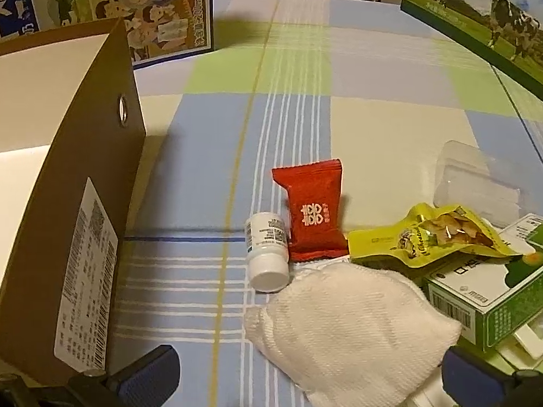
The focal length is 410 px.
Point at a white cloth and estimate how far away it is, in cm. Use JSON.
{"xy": [353, 335], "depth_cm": 18.1}
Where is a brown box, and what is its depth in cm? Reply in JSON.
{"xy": [67, 243], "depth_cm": 16.6}
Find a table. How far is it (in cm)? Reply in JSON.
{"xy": [376, 86], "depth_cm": 39.8}
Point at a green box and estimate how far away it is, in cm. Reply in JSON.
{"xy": [511, 286], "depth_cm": 21.0}
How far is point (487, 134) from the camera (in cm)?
37.3
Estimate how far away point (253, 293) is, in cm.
25.4
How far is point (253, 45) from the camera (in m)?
0.428
